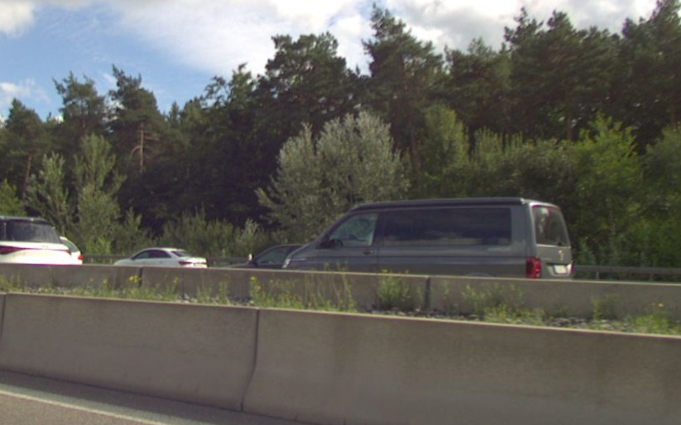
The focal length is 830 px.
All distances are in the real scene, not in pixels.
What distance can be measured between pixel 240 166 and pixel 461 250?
54.6m

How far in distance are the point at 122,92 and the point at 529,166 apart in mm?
47137

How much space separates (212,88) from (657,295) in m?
58.9

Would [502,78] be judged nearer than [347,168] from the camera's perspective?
No

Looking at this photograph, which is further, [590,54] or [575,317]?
[590,54]

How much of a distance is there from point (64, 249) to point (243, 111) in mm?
52364

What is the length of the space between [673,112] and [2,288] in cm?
5480

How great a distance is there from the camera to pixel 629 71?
54321mm

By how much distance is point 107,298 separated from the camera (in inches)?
344

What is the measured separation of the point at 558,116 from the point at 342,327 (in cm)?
5922

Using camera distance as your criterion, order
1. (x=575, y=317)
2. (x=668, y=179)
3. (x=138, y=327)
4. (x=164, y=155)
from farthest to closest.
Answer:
(x=164, y=155) > (x=668, y=179) > (x=138, y=327) > (x=575, y=317)

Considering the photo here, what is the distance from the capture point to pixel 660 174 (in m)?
34.6

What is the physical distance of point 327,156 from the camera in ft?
130

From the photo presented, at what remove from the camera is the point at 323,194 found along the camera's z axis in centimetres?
3922

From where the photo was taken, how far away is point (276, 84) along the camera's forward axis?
61.3 meters

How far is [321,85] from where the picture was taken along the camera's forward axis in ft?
197

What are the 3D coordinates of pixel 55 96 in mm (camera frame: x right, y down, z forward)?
(-26933, -10775, 75006)

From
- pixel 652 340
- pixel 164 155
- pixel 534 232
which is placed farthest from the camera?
pixel 164 155

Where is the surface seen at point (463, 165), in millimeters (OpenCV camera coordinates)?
(5062, -1937, 37111)

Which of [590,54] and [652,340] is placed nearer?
[652,340]

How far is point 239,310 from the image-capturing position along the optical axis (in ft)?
23.0

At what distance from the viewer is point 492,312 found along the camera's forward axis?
7045mm

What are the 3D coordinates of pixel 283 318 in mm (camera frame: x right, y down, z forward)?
(-480, 850, 6794)
